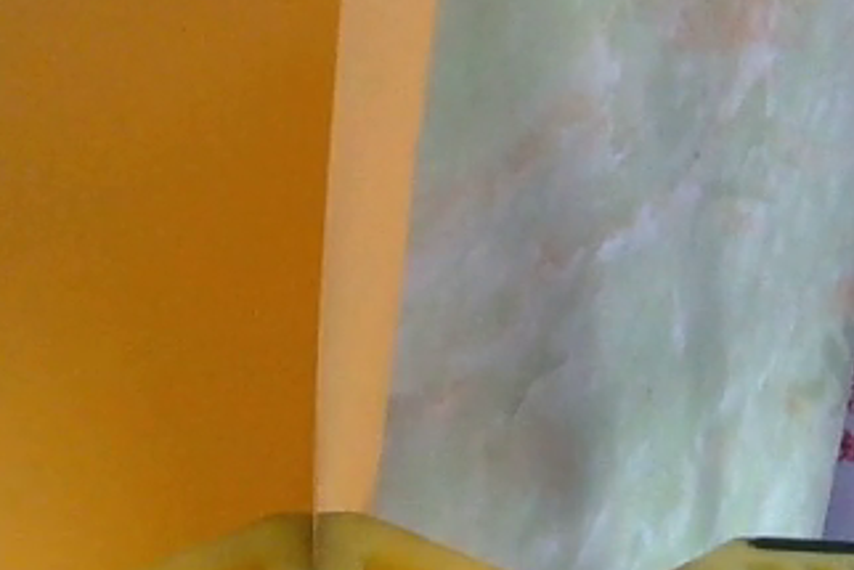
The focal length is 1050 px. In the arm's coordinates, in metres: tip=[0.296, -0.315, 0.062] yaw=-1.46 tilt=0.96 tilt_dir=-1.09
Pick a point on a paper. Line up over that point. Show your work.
Paper: at (80, 306)
Where the gripper would land: (6, 379)
Offset right in the image ≈ 0.011 m
Offset up in the image ≈ 0.007 m
Image right, in the arm's axes = (cos(yaw), sin(yaw)) = (cos(-1.46), sin(-1.46)) = (0.111, -0.994)
Image up, in the arm's axes = (-sin(yaw), cos(yaw)) = (0.994, 0.111)
Move = offset right × image right + offset up × image up = 0.011 × (0.111, -0.994) + 0.007 × (0.994, 0.111) = (0.008, -0.010) m
New position = tip + move = (0.296, -0.315) + (0.008, -0.010) = (0.304, -0.325) m
Distance to move = √(0.008² + (-0.010)²) = 0.013 m
Lined up before the move (within 0.02 m)? 0.013 < 0.02, so yes
